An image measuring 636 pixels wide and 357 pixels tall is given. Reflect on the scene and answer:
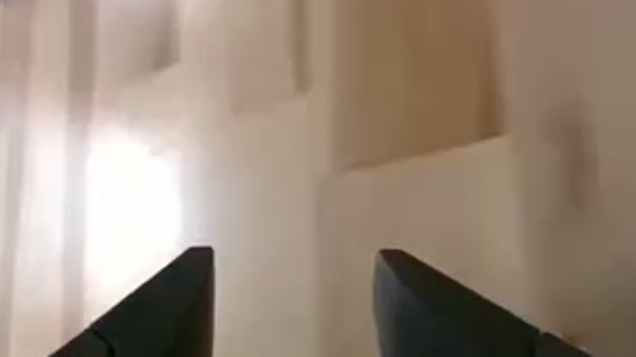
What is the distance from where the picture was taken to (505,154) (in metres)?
0.119

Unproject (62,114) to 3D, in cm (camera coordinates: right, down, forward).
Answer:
(-8.9, -2.2, 21.7)

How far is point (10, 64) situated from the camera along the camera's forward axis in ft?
0.818

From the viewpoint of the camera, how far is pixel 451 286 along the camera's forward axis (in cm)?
9.1

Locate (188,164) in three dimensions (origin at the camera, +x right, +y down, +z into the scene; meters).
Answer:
(-0.035, -0.004, 0.172)

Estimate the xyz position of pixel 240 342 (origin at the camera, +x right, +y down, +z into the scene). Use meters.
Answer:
(-0.018, 0.038, 0.150)

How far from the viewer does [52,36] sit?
23.2 centimetres

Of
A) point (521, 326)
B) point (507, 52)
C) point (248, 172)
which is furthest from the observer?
point (248, 172)

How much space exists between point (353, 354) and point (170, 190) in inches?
2.83

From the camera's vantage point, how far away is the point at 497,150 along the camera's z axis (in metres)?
0.120

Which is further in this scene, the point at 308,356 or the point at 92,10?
the point at 92,10

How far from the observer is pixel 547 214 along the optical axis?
0.113m

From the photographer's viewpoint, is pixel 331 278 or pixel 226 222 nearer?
pixel 331 278

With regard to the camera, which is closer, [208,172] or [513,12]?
[513,12]

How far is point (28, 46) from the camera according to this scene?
0.242m

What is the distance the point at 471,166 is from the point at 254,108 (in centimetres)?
6.0

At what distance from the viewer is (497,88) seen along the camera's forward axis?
122 millimetres

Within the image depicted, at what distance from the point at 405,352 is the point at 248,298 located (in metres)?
0.066

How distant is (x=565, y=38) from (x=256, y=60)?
75 millimetres

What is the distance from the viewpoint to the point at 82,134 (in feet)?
0.680

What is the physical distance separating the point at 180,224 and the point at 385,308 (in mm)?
85

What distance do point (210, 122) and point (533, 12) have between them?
0.276ft

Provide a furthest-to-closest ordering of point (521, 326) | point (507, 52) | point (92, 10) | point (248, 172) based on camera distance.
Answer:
point (92, 10) → point (248, 172) → point (507, 52) → point (521, 326)
